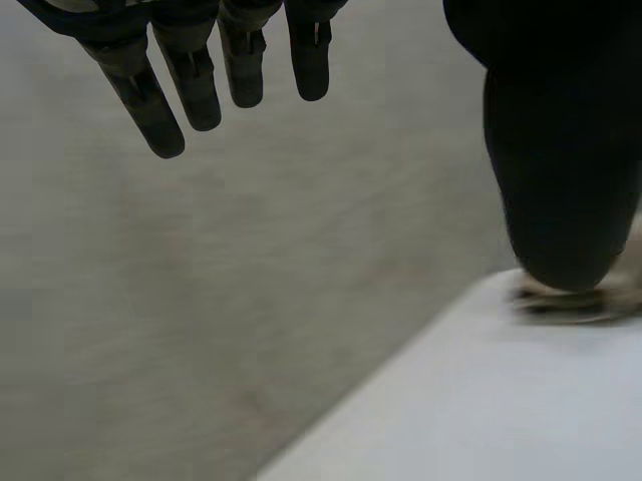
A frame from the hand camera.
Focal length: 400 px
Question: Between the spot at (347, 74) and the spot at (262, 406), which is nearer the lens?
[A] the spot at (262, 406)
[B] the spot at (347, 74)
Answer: [A] the spot at (262, 406)

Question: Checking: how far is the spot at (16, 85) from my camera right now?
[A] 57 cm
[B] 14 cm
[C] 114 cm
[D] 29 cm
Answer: [A] 57 cm

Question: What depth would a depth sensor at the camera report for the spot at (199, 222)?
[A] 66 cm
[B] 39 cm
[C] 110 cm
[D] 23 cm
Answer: [A] 66 cm

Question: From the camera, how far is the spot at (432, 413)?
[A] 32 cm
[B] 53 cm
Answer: [B] 53 cm

